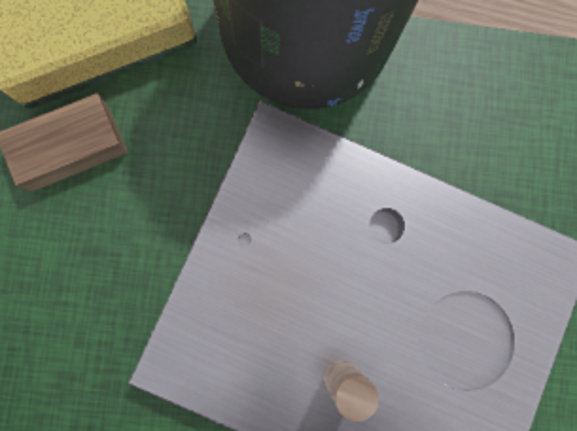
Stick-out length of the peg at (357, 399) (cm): 3.9
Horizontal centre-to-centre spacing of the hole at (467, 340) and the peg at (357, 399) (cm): 4.5
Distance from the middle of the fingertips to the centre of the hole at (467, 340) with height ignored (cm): 4.9
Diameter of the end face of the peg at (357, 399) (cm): 1.2
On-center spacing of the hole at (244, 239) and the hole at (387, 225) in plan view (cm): 4.9
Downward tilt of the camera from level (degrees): 84
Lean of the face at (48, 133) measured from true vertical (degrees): 90
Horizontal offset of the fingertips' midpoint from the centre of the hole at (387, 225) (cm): 5.9
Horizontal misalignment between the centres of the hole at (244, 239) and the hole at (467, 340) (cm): 8.3
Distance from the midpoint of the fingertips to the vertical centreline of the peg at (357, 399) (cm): 0.5
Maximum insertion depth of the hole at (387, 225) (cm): 1.1
